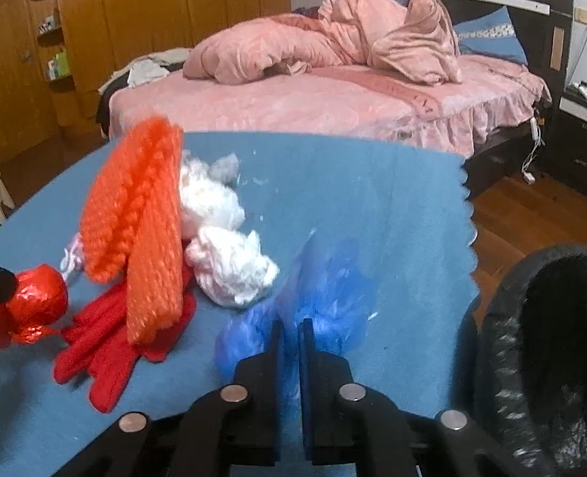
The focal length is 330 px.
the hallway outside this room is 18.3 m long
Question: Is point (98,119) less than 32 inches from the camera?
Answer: no

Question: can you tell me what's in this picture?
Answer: some crumpled white, blue and red items sit on a blue surface with red gloves and a folded orange thing, with a black container to the right and a bed with pink covers behind.

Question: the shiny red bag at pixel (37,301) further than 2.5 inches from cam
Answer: yes

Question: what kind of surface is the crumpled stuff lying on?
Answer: it's lying on a flat blue surface with a wavy edge.

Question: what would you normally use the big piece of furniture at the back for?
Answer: it's a bed, so it's normally used for sleeping or resting.

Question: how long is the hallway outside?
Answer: the hallway outside is 18.3 m long.

